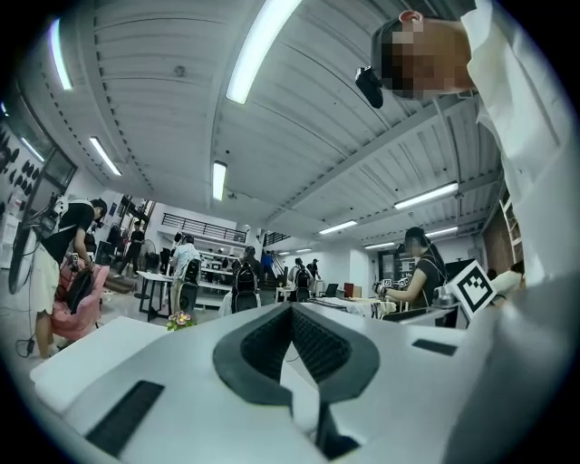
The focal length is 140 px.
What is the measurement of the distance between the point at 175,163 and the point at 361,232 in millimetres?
5836

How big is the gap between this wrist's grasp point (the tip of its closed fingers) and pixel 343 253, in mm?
5291

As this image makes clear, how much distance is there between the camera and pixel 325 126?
1.47m

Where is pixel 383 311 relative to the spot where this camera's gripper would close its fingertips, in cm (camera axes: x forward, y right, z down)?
(125.1, 115.4, 90.5)

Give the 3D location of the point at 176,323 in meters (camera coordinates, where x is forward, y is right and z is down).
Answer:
(0.401, -0.462, 0.364)

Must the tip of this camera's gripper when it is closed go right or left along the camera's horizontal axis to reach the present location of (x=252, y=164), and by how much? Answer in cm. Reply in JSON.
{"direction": "left", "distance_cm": 68.0}

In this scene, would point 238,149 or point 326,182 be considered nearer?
point 238,149

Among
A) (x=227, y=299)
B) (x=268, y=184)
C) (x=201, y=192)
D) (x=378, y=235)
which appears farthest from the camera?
(x=378, y=235)

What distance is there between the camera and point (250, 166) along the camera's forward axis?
2314 millimetres

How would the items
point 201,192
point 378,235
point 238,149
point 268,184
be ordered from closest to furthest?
point 238,149
point 268,184
point 201,192
point 378,235

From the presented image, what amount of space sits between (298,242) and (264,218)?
75.40 inches

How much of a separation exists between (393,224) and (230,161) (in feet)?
15.80

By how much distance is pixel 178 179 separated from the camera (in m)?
2.68

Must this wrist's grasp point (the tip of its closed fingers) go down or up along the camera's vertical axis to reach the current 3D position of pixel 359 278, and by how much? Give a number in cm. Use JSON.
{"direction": "down", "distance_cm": 164.6}

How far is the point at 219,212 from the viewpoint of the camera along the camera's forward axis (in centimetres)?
419.3

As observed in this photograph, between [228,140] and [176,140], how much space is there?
98.6 centimetres

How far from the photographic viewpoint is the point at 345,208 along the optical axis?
3.40m

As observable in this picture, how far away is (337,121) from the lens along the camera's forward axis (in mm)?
1377

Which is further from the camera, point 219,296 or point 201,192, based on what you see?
point 219,296

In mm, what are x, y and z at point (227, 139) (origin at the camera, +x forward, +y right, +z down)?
(1734, -940, -1447)

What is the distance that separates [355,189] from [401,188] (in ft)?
3.18

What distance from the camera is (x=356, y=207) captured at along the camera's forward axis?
3.25 metres

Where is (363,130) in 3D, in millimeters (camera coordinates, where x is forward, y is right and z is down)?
(1401, 967, -1359)

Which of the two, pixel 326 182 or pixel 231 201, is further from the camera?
pixel 231 201

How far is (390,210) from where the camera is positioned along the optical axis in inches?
121.45

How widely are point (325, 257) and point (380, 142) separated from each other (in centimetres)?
459.0

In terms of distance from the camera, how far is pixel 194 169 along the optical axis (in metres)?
2.35
